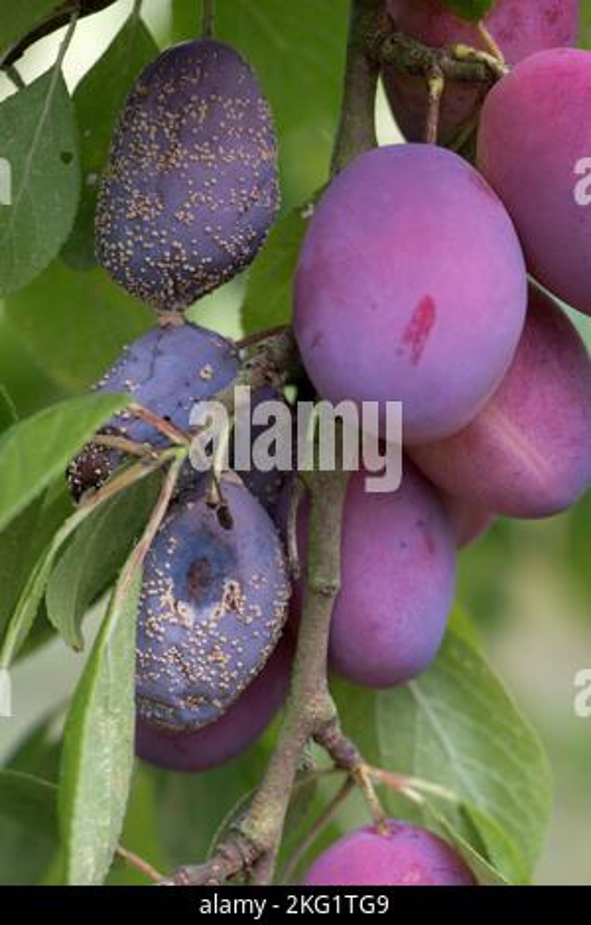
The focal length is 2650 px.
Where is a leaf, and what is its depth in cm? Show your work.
Position in the image: (99, 742)
Endpoints: (79, 884), (127, 569)
Apparent size = √((127 − 79)² + (884 − 569)²) = 319 px
Actual size ≈ 5.2 cm
Distance from the camera = focal length × actual size ÷ apparent size = 2650 × 5.2 ÷ 319 = 43.2 cm
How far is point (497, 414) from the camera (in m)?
0.500
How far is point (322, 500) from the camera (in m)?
0.504
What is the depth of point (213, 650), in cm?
47.1
